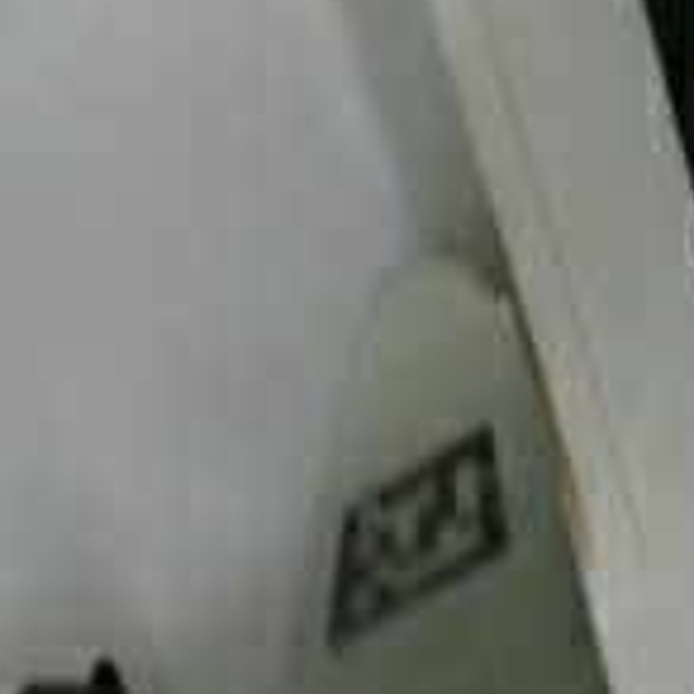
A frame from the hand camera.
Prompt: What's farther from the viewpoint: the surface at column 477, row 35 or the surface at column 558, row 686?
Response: the surface at column 477, row 35

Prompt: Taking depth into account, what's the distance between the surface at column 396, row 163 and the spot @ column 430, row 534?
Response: roughly 5.8 centimeters

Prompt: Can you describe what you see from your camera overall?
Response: The view is a blurry close-up, mostly of a plain, pale grey-white surface. A pale, round-tipped part with a black-and-white square-patterned marker stands near a long, white, straight-edged piece that slants down the right side. Small dark areas show in the top right and bottom left corners.

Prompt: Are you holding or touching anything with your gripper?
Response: Perhaps touching the white edge; unclear

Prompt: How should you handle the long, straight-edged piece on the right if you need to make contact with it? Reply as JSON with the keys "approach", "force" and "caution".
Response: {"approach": "move in slowly and line up with its straight edge", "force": "gentle", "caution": "the view is blurry and its material and whether it is fixed are unclear, so stop if it resists"}

